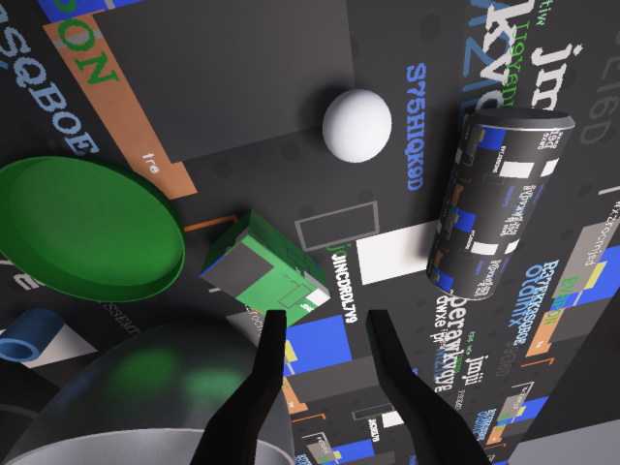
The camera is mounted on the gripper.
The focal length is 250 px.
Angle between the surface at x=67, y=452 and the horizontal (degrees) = 79
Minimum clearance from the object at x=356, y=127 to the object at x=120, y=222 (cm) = 11.0
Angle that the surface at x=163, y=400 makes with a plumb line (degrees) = 2
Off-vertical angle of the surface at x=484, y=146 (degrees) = 24
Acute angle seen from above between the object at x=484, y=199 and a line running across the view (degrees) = 88
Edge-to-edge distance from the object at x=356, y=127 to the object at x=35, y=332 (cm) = 27.0
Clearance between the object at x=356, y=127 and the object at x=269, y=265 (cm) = 7.1
